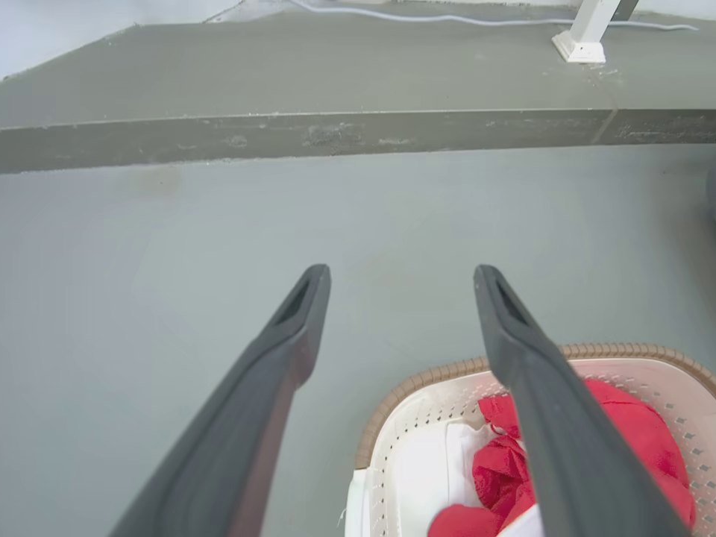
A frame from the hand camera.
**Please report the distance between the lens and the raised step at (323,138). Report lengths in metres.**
0.527 m

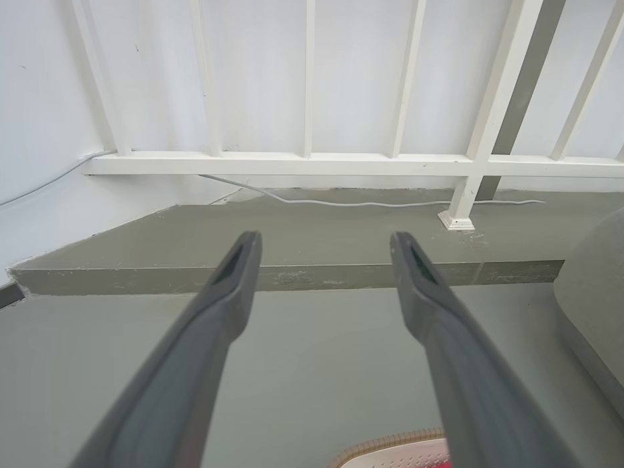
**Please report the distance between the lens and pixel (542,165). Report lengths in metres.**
0.749 m

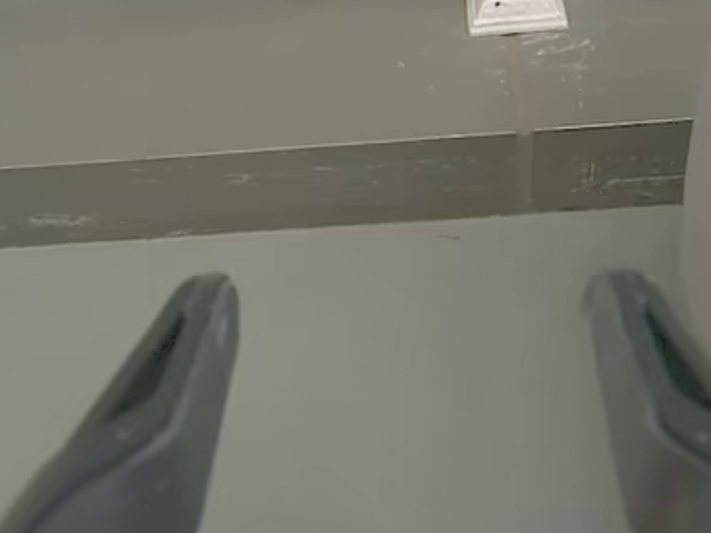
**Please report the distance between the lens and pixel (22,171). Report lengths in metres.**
0.624 m

